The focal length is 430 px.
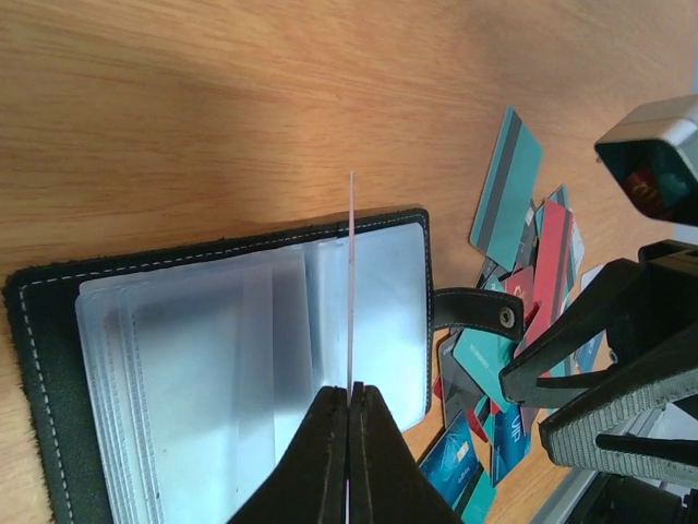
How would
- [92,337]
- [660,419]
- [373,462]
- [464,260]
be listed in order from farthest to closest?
1. [660,419]
2. [464,260]
3. [92,337]
4. [373,462]

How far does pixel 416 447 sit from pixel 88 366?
0.169 m

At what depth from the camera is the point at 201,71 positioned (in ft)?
0.402

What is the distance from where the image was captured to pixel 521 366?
0.587ft

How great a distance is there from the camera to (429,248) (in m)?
0.193

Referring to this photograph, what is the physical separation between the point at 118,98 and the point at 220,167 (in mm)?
32

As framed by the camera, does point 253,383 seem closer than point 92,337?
No

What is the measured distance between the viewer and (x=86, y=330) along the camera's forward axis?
10.2cm

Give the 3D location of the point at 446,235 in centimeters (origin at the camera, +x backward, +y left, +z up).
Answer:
(-21.6, -5.1, 1.2)

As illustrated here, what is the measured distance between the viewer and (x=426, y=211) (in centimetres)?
19.7

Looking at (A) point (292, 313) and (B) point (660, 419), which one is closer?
(A) point (292, 313)

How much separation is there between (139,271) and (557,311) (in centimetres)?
30.1

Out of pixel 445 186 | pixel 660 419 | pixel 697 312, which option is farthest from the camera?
pixel 660 419

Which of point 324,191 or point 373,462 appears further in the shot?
point 324,191

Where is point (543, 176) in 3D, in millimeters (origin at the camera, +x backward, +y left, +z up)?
(-285, -133, 55)

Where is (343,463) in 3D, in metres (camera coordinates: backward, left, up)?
(-0.066, 0.000, -0.032)

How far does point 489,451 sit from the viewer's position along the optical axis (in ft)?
0.909

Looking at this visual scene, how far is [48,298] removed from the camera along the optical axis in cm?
10.1

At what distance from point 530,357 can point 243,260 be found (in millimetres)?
126

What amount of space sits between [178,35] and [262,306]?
0.080 meters

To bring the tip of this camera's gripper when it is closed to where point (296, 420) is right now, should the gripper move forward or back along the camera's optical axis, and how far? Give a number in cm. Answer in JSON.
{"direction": "forward", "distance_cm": 4.9}

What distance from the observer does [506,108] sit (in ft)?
0.794

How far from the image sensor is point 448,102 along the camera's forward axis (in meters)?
0.204

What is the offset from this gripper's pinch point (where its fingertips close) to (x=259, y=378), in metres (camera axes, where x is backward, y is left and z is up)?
(-0.037, 0.027, -0.003)

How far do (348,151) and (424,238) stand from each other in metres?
0.053

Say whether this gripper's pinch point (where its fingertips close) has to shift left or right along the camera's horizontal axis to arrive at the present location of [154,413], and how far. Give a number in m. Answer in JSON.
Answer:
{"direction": "left", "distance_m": 0.051}

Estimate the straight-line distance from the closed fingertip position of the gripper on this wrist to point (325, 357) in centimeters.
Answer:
6.2
